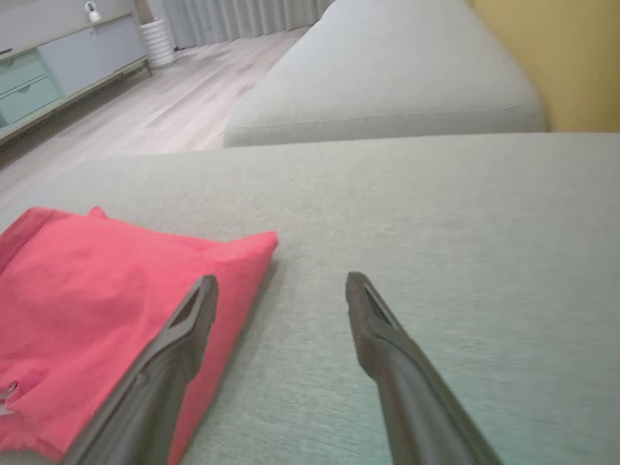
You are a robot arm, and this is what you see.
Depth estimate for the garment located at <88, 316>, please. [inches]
~7.2 inches
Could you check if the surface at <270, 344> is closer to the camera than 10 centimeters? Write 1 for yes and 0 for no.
0
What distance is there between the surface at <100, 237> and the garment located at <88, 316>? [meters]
~0.063 meters
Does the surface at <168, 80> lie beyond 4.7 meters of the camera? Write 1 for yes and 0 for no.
0
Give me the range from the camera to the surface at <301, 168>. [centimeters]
~35.2 centimeters
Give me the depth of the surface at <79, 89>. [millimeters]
~2100 millimeters
